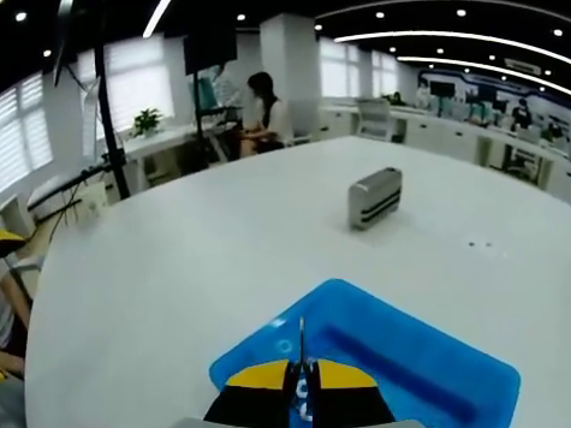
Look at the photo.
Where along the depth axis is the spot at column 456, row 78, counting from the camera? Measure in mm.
3900 millimetres
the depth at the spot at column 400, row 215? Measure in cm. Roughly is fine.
39 centimetres
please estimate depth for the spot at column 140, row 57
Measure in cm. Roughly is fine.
308 centimetres
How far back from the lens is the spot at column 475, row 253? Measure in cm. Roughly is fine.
28 centimetres
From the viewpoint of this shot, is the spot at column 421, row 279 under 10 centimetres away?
No
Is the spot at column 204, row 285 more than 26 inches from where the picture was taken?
No
